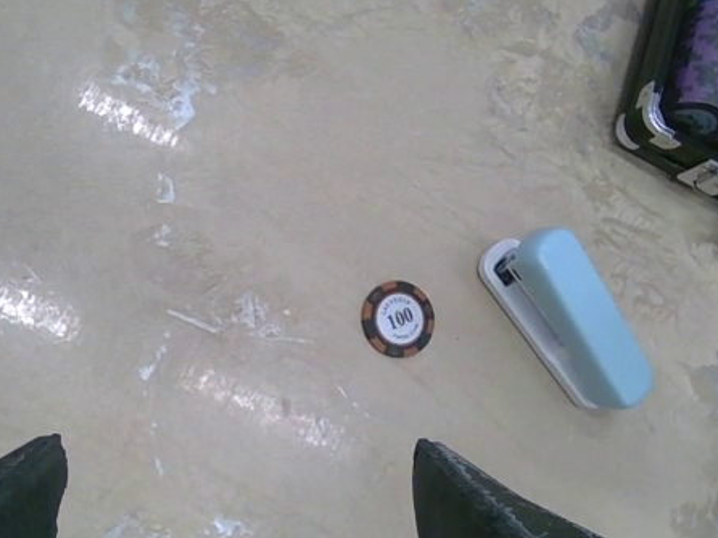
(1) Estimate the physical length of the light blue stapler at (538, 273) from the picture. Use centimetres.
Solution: Around 10.5 centimetres long.
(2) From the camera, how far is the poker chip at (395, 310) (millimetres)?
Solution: It's about 357 millimetres away.
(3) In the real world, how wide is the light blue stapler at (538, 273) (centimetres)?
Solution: I'd estimate 4.9 centimetres.
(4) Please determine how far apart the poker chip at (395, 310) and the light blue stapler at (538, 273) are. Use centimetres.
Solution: roughly 7.2 centimetres
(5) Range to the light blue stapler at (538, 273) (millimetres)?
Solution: Approximately 333 millimetres.
